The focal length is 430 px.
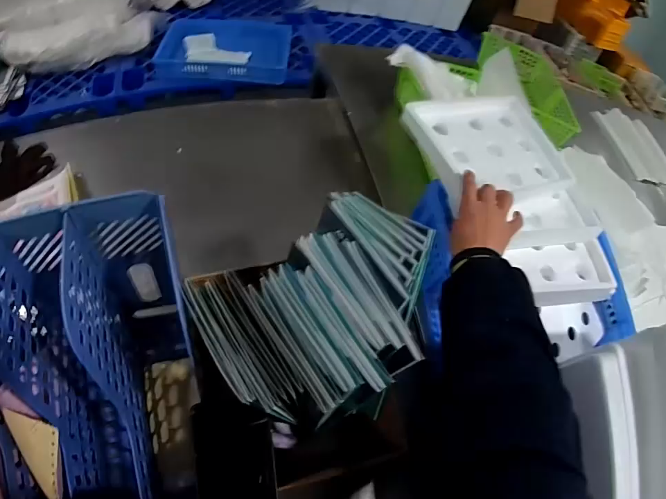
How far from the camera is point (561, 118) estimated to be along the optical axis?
3.000 ft

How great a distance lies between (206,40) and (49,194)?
145.8 centimetres

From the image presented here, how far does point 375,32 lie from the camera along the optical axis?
209.6cm

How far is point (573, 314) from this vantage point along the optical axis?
67.1 centimetres

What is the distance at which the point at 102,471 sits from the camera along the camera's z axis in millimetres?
432

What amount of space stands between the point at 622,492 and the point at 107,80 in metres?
2.163

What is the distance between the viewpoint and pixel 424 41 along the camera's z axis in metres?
2.144

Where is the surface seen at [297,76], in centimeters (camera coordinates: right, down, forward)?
(-13.8, -81.2, 186.8)

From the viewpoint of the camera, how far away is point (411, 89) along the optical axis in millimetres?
845

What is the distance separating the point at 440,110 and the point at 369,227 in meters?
0.346

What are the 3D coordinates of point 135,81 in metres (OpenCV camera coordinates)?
(-0.859, -0.816, 1.710)

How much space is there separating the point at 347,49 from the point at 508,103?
476 millimetres

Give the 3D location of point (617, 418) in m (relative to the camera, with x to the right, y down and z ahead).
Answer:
(0.267, 0.135, 0.301)

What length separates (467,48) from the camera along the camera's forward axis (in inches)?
87.83

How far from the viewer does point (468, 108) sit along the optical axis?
660 millimetres

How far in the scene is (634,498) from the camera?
0.875ft

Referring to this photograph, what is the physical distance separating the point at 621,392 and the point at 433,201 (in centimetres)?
38.5
